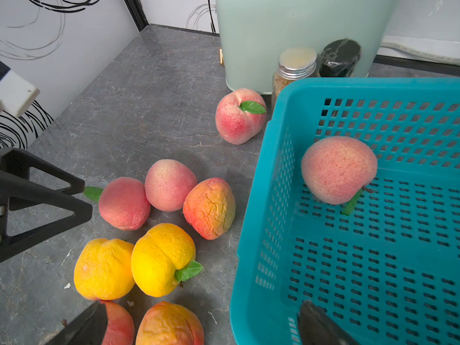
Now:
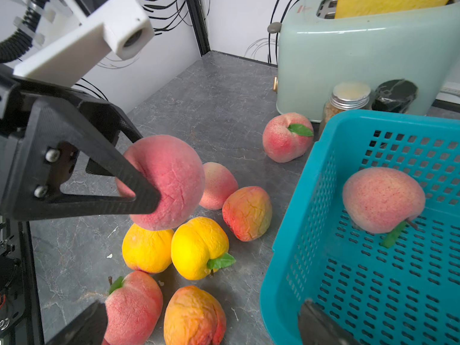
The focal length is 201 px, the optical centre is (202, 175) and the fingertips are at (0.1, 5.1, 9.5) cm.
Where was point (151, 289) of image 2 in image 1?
[116, 319]
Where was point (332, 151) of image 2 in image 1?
[286, 127]
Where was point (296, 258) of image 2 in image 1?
[264, 253]
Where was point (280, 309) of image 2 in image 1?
[253, 320]
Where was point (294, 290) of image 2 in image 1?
[266, 284]
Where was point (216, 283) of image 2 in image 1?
[189, 290]
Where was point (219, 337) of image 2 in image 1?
out of view
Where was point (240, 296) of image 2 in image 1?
[215, 297]
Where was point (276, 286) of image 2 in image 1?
[246, 293]
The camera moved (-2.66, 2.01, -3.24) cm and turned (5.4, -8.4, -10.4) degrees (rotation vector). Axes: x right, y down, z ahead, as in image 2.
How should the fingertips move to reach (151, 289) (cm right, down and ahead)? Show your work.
Match in image 1: (116, 319)
Lens distortion: small
Without the rotation = (116, 319) rotated by (-5.4, 8.4, 10.4) degrees = (118, 324)
Shift in y = 324 - 289 = 35 px
Pixels from centre = 324 - 175 = 149 px
Depth = (focal length * move down - pixels from centre * move ahead) / shift = (201 * 2.01 - 149 * (-3.24)) / 35 = (404.01 - (-482.76)) / 35 = 886.77 / 35 = 25.3 cm
Right of the camera: about -6.4 cm
Down from the camera: about 13.3 cm
Offset = (right, down, depth) - fingertips = (-6.4, 13.3, 25.3) - (0.1, 5.1, 9.5) = (-6.5, 8.2, 15.8) cm
Would the fingertips close on that exact spot? no
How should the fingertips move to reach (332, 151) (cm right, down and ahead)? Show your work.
Match in image 1: (286, 127)
Lens distortion: small, but non-square pixels can throw off triangulation
Depth by eye: about 24.8 cm
Right of the camera: about 16.1 cm
Down from the camera: about -2.8 cm
Offset = (right, down, depth) - fingertips = (16.1, -2.8, 24.8) - (0.1, 5.1, 9.5) = (16.0, -7.9, 15.3) cm
Would the fingertips close on that exact spot? no
